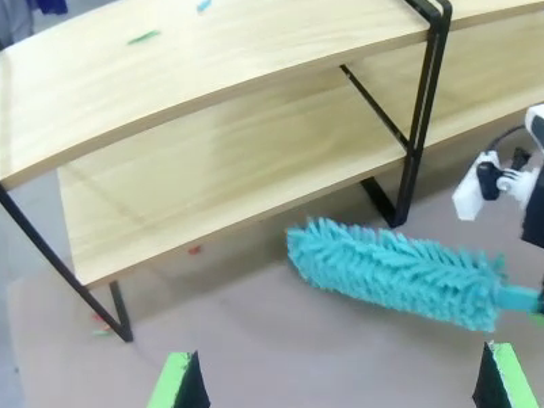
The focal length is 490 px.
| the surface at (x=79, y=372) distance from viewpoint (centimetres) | 61.3 |
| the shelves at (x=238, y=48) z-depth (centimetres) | 41.6 |
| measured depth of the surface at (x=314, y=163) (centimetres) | 56.8 |
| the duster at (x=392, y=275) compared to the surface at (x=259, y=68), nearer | surface at (x=259, y=68) |
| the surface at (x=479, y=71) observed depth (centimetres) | 63.4 |
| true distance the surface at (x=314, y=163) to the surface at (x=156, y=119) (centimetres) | 22.9 |
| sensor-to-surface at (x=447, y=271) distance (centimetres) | 48.3 |
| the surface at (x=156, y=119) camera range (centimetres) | 39.0 |
